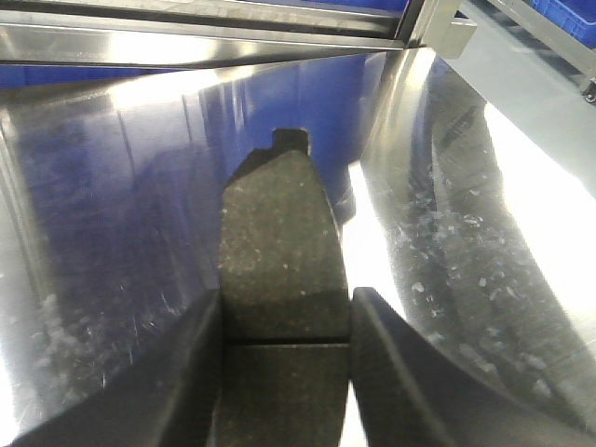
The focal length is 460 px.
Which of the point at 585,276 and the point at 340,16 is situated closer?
the point at 585,276

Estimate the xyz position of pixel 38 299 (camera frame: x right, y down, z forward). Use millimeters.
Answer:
(-177, 68, 331)

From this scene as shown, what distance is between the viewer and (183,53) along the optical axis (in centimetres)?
56.4

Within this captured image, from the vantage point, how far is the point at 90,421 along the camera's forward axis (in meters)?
0.062

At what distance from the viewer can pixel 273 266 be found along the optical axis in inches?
4.60

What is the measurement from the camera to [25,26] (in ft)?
1.516

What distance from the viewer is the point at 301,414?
0.370ft

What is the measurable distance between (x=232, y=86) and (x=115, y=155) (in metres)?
0.181

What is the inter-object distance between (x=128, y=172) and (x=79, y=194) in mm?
48

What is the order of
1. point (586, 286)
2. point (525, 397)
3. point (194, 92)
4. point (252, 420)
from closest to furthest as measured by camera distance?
point (252, 420), point (525, 397), point (586, 286), point (194, 92)

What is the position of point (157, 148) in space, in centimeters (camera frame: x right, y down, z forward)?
(-13.0, -5.6, 46.5)

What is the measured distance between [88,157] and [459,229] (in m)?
0.366

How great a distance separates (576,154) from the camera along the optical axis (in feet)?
6.590

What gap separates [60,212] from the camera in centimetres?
38.8

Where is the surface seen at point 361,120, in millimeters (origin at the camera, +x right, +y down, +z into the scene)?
(91, -102, 562)

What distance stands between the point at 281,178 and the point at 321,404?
57 millimetres

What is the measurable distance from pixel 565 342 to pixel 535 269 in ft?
0.243

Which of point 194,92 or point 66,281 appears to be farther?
point 194,92

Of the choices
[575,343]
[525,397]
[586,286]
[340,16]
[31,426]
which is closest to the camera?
[31,426]

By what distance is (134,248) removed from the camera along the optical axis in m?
0.376

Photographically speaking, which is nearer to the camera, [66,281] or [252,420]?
[252,420]

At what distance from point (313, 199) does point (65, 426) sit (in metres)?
0.074

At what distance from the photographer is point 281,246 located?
0.117m
